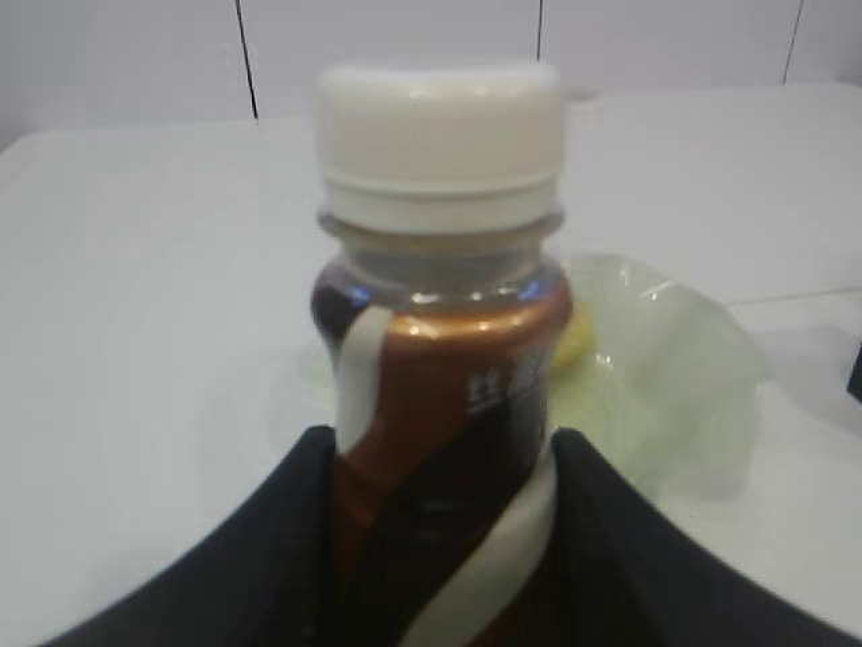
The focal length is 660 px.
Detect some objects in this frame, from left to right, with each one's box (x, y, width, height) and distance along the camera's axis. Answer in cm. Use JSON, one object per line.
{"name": "translucent green bowl", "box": [302, 255, 467, 245], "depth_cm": 35.2}
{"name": "yellow object", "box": [552, 305, 43, 64], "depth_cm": 36.9}

